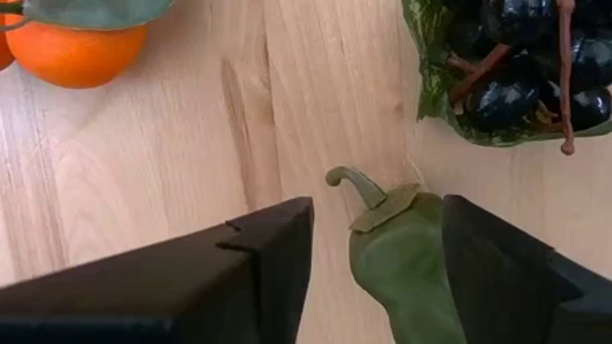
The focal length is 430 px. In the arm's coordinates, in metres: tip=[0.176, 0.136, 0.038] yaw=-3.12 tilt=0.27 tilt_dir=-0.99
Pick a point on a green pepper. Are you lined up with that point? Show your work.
Green pepper: pixel (414, 286)
Spot straight below the gripper: (381, 185)
Error right in the image ~ 0.011 m
Error up in the image ~ -0.027 m
Image right, in the arm's axes = (cos(yaw), sin(yaw)) = (cos(-3.12), sin(-3.12)) = (-1.000, -0.022)
Image up, in the arm's axes = (-sin(yaw), cos(yaw)) = (0.022, -1.000)
Move = error right * image right + error up * image up = 0.011 * (-1.000, -0.022) + (-0.027) * (0.022, -1.000) = (-0.012, 0.027) m
Target = tip + move = (0.176, 0.136) + (-0.012, 0.027) = (0.164, 0.163) m
Distance to move = sqrt((-0.012)**2 + 0.027**2) = 0.030 m
Lined up (within 0.02 m)? 0.030 >= 0.02, so no
